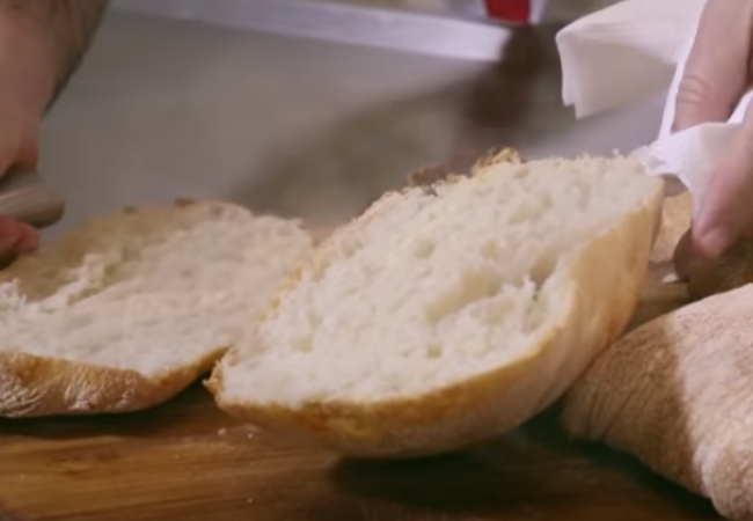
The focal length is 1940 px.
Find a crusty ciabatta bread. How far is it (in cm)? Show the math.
Pixel: (451, 310)
Opposite edges: (235, 415), (659, 203)
Size in the image = sqrt((659 - 235)**2 + (415 - 203)**2) = 474 px
Physical size ~ 17.0 cm
Distance from the camera = focal length * physical size / size in the image = 1940 * 17.0 / 474 = 69.6 cm
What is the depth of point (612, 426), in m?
0.678
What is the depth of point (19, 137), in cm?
88.0
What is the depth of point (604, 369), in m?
0.685
